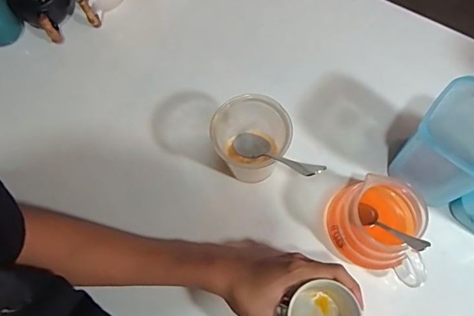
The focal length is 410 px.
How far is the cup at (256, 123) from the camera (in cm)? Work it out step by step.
Opposite edges: (250, 94), (250, 183)
True span ≈ 11.0 cm
Span in the image = 183 − 94 = 89 px
Distance from the camera = focal length × true span ÷ span in the image = 410 × 11.0 ÷ 89 = 50.7 cm
